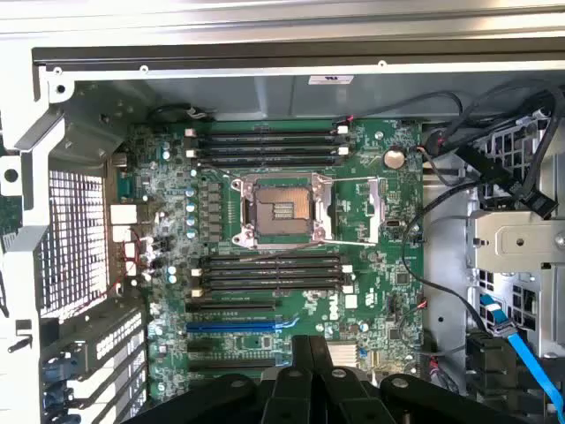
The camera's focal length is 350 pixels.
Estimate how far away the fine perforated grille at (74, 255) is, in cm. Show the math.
Real span ~ 10.3 cm
Opposite edges: (74, 172), (74, 305)
Span in pixels = 305 - 172 = 133 px
Depth = focal length * real span / span in pixels = 350 * 10.3 / 133 = 27.1 cm
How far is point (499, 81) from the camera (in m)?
0.23
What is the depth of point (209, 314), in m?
0.36
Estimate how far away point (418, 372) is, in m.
0.36
